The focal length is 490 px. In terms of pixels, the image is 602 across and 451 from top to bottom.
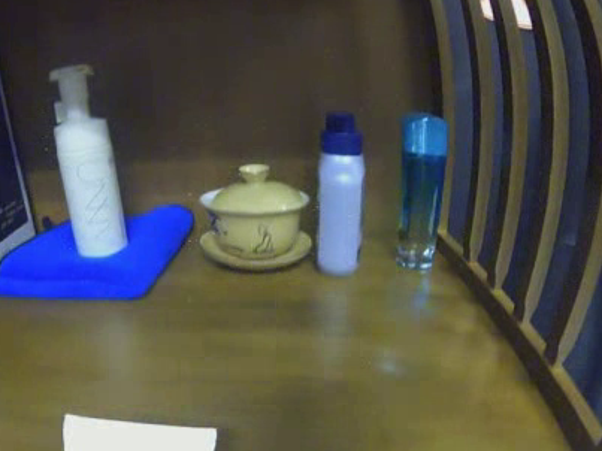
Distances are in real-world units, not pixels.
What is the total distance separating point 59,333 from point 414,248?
0.28 m

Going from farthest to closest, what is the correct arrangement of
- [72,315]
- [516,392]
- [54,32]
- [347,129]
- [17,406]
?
[54,32], [347,129], [72,315], [516,392], [17,406]

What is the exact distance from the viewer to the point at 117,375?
23.4 centimetres

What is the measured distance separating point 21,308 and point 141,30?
0.996 ft

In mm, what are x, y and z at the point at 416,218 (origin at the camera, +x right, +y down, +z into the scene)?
(94, -11, 394)

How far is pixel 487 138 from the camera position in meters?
0.35

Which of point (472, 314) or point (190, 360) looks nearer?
point (190, 360)

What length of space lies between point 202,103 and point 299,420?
333 millimetres

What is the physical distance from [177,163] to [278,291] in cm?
19.1

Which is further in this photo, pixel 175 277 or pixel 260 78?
pixel 260 78

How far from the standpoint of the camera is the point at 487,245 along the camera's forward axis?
362 millimetres

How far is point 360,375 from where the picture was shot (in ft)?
0.82

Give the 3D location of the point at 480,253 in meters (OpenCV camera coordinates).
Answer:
(0.145, 0.014, 0.376)

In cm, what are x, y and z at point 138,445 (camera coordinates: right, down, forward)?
(-3.6, 5.9, 9.8)

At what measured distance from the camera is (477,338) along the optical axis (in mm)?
295

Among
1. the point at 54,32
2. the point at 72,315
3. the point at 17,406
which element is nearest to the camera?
the point at 17,406

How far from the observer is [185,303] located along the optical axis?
12.48 inches

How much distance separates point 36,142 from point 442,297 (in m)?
0.39

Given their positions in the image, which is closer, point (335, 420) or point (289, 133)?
point (335, 420)

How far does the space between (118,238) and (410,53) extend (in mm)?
333

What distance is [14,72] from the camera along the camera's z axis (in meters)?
0.40

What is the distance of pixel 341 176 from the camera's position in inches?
13.64

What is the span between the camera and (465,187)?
0.41 metres
